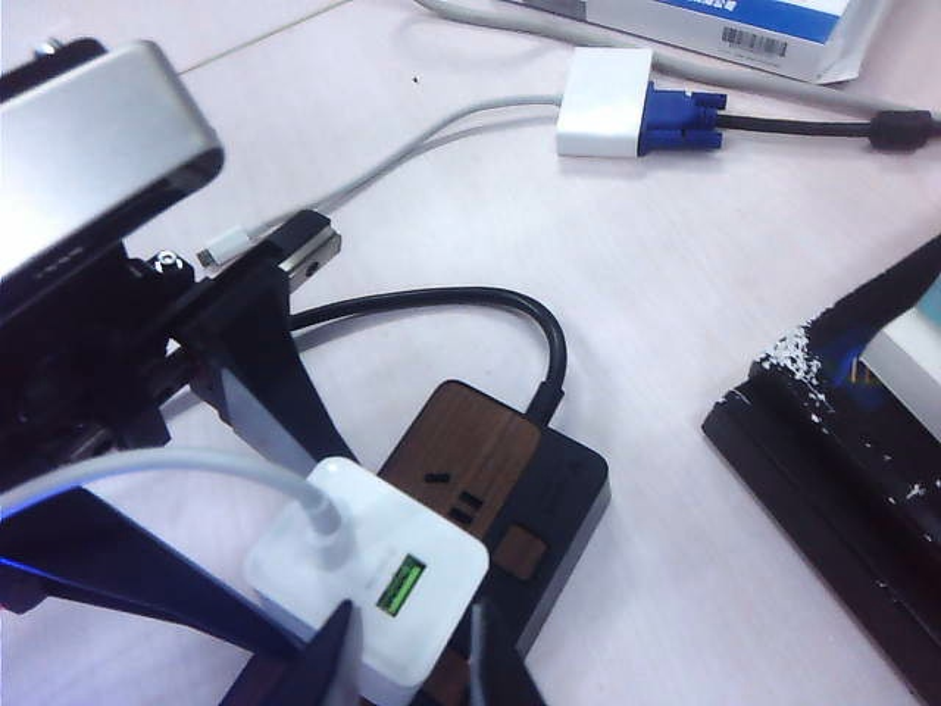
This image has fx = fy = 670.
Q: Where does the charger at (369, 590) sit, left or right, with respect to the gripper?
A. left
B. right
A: A. left
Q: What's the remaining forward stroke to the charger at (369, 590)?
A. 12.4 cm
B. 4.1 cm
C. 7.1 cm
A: B. 4.1 cm
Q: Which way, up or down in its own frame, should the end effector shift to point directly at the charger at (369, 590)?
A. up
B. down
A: B. down
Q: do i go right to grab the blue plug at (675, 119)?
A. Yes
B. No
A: A. Yes
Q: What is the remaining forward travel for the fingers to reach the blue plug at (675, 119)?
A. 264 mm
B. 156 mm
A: A. 264 mm
